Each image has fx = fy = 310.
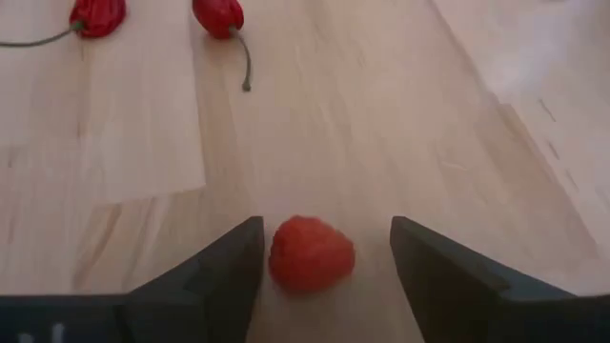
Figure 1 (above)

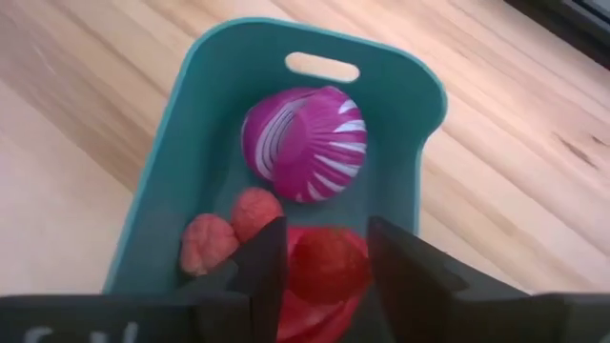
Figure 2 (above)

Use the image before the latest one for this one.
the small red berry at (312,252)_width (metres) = 0.028
